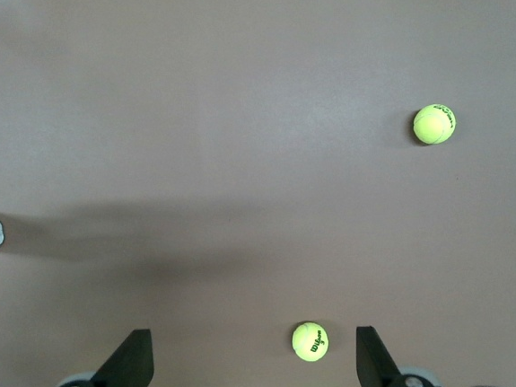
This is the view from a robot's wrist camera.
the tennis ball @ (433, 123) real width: 0.065 meters
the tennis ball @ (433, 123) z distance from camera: 0.578 meters
